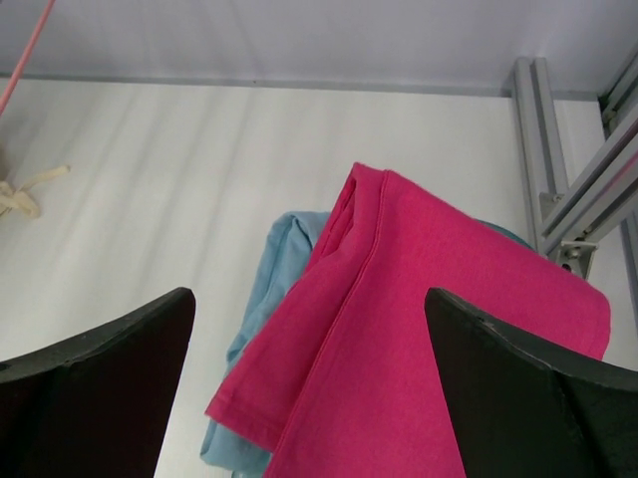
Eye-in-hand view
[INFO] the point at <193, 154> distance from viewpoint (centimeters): 61
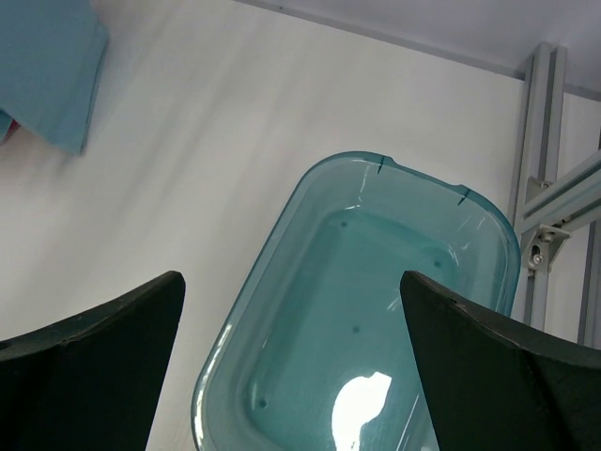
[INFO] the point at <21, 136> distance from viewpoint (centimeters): 53
